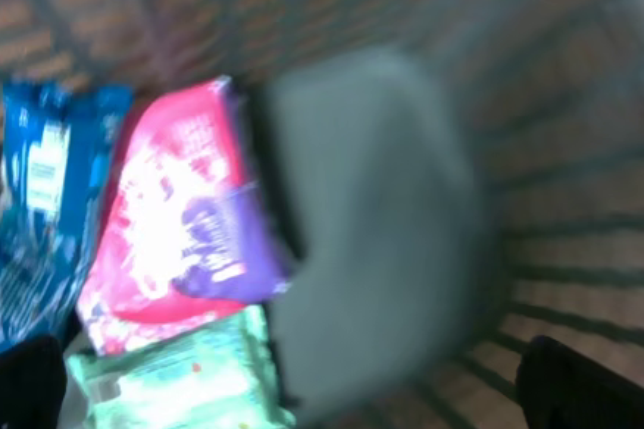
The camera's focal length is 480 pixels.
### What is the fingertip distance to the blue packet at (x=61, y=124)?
It's 0.191 m.

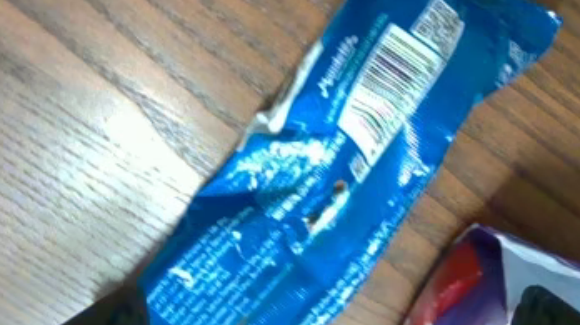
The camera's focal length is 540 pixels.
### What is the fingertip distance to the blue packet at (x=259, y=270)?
It's 0.073 m.

